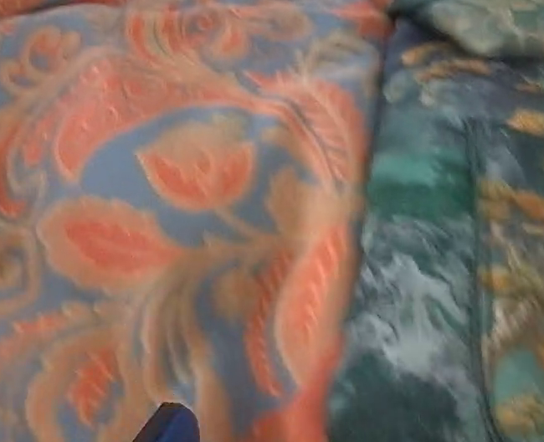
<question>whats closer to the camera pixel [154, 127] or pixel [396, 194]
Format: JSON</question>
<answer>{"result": "pixel [396, 194]"}</answer>
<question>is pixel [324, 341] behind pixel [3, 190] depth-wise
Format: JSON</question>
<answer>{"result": false}</answer>
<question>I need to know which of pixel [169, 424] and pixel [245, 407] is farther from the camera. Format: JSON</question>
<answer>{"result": "pixel [245, 407]"}</answer>
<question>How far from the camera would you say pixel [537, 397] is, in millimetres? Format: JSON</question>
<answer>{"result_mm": 110}</answer>
